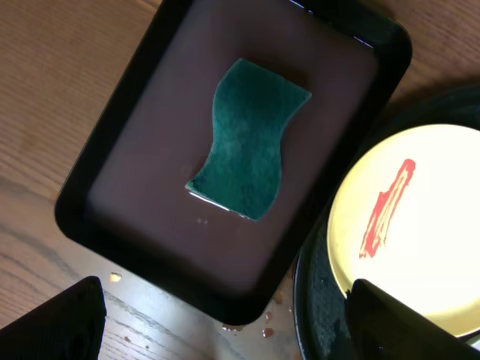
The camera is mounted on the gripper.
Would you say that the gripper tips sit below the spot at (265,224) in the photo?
yes
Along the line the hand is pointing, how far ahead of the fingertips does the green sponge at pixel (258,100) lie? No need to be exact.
19 centimetres
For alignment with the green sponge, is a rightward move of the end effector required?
yes
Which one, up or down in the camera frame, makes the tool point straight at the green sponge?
up
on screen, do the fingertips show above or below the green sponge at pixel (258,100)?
below
